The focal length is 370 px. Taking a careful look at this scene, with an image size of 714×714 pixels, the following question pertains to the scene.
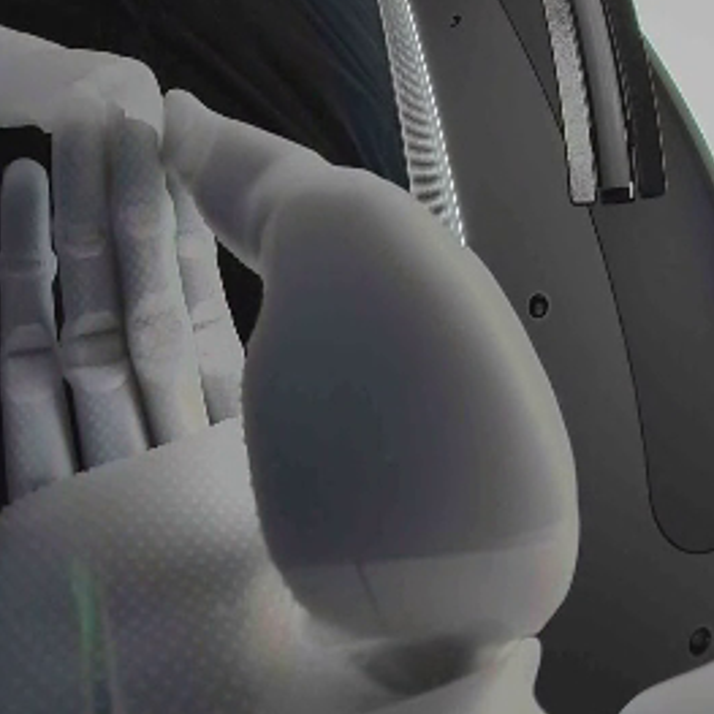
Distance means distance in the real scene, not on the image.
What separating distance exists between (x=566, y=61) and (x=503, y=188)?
1091 millimetres

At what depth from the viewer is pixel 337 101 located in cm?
127.9

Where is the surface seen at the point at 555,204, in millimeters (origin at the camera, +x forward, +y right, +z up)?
(1291, 792, 426)

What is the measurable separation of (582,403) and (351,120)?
120.3 cm

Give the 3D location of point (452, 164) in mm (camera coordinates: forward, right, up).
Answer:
(1592, 467, 693)

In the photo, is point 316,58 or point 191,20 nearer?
point 191,20

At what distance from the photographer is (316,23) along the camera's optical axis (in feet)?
4.093

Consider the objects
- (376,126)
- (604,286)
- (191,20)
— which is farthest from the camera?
(376,126)

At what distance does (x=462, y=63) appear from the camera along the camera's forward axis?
1602mm

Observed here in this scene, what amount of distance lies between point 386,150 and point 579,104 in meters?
1.247

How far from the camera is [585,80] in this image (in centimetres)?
40.9

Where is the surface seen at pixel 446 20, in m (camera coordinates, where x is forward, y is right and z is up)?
(1.683, 0.587, 1.468)

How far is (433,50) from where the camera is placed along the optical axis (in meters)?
1.720

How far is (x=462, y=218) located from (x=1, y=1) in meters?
1.659

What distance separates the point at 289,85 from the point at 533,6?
1.334 m

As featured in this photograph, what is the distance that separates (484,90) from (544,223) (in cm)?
63.3

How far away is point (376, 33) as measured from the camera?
1783 millimetres

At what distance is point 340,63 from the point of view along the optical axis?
4.432 feet

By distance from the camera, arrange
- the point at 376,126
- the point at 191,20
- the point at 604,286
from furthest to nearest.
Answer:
the point at 376,126
the point at 604,286
the point at 191,20

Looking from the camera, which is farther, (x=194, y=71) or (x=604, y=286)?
(x=604, y=286)

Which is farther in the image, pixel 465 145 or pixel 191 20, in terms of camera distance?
pixel 465 145

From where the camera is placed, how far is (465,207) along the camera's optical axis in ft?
5.021

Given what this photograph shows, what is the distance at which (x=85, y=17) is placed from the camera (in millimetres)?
462
